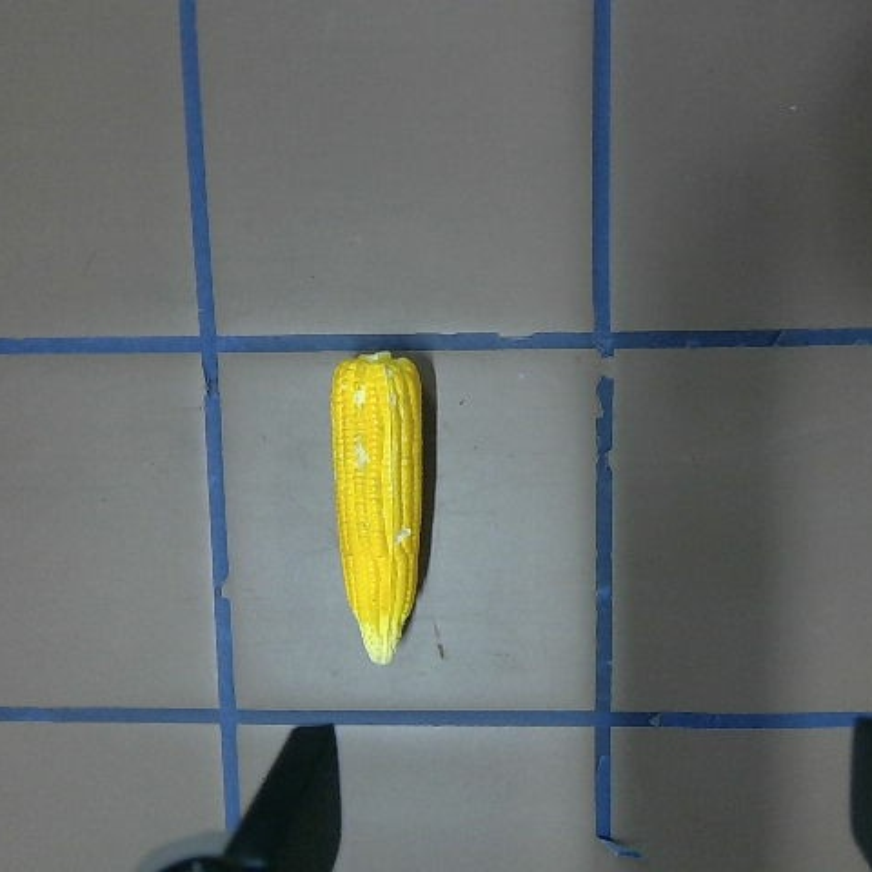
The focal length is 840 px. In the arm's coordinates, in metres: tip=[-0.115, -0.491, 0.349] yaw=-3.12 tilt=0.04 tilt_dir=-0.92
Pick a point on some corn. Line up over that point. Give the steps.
Corn: pixel (378, 500)
Where the gripper would land: (561, 486)
Gap right in the picture ≈ -0.103 m
Gap up in the picture ≈ 0.000 m
Picture right, in the arm's axes = (cos(yaw), sin(yaw)) = (cos(-3.12), sin(-3.12)) = (-1.000, -0.022)
Picture up, in the arm's axes = (-sin(yaw), cos(yaw)) = (0.022, -1.000)
Move = gap right × picture right + gap up × picture up = -0.103 × (-1.000, -0.022) + 0.000 × (0.022, -1.000) = (0.103, 0.002) m
New position = tip + move = (-0.115, -0.491) + (0.103, 0.002) = (-0.012, -0.489) m
Length of the move = √(0.103² + 0.002²) = 0.103 m
Lined up to begin with (within 0.02 m)? 0.103 ≥ 0.02, so no
